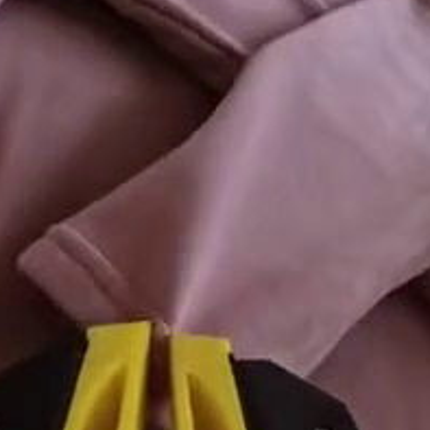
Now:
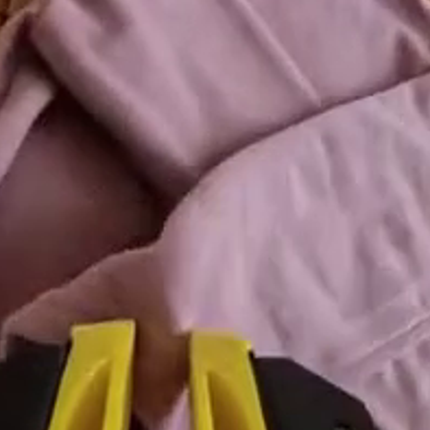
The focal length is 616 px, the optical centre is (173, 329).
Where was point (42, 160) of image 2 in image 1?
[22, 24]
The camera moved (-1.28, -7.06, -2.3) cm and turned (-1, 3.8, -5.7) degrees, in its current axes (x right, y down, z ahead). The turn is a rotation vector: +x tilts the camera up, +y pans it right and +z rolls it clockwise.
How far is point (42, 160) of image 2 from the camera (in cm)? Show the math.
In image 1: (22, 24)
Lens distortion: too large to triangulate
Estimated depth ≈ 27.6 cm
